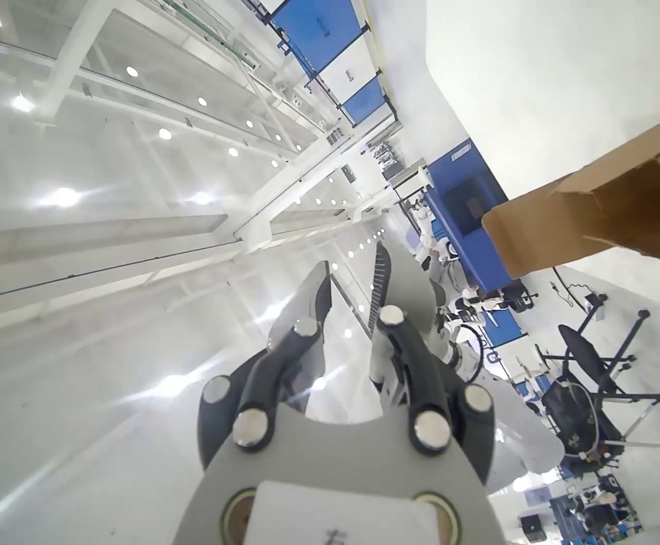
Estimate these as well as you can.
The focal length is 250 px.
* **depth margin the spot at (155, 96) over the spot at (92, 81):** 0.7 meters
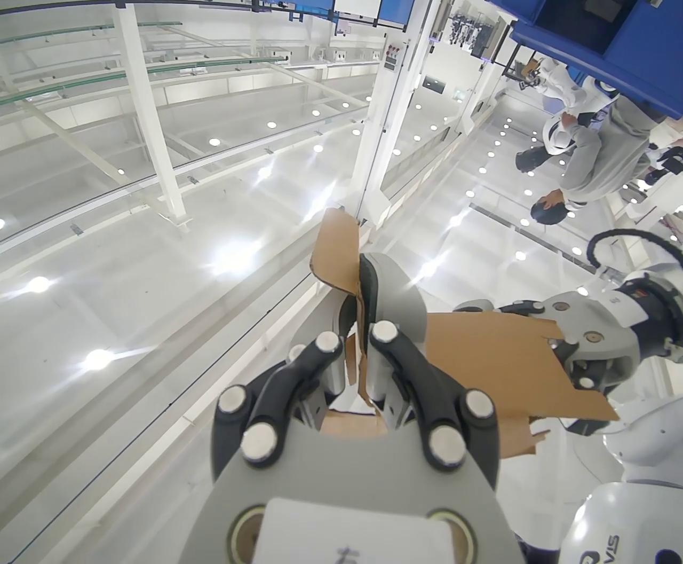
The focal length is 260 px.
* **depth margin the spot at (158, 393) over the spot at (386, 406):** 3.4 meters
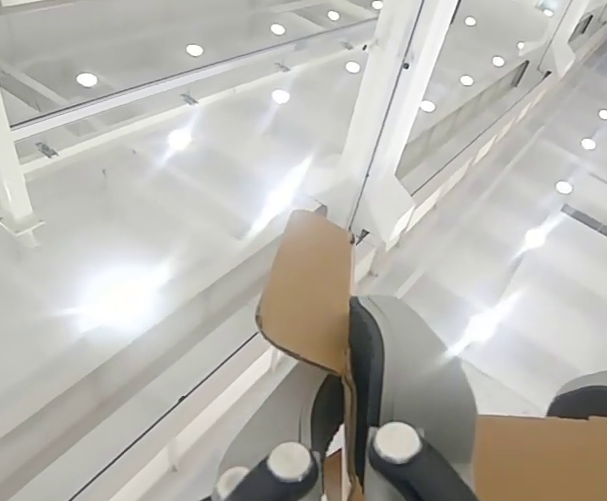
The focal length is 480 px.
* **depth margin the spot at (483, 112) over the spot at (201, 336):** 2.1 meters
